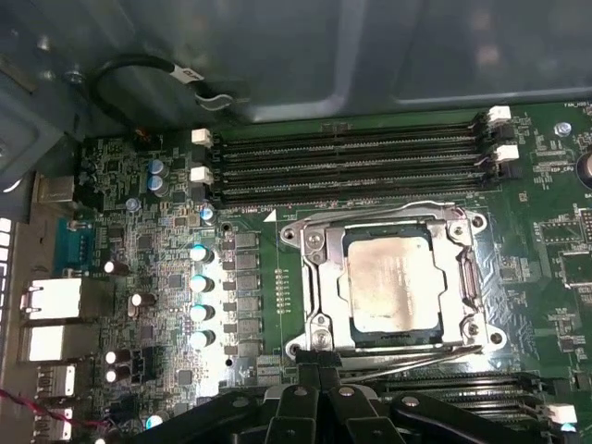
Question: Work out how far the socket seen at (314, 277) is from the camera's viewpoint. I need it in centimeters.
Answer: 17.9

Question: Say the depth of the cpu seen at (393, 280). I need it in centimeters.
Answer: 17.3

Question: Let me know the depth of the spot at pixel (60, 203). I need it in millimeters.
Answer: 174

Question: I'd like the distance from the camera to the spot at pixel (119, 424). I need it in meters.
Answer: 0.166

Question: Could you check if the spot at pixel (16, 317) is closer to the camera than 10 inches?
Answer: Yes

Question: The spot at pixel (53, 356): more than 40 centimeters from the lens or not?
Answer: No

